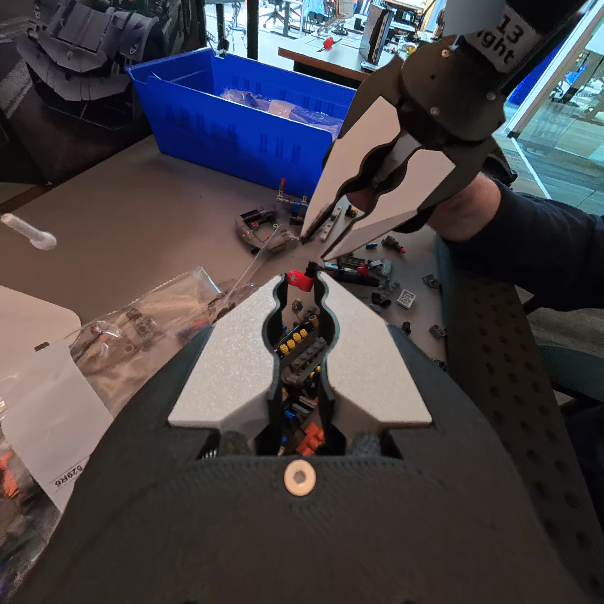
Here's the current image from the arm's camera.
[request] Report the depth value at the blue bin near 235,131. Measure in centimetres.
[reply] Its depth is about 34 centimetres.
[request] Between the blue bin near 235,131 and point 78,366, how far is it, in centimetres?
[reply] Approximately 33 centimetres.
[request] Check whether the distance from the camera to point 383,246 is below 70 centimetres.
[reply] yes
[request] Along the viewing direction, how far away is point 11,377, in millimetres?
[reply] Depth: 158 millimetres.
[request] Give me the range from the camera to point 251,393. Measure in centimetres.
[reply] About 7 centimetres.
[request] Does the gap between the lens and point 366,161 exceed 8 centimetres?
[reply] yes
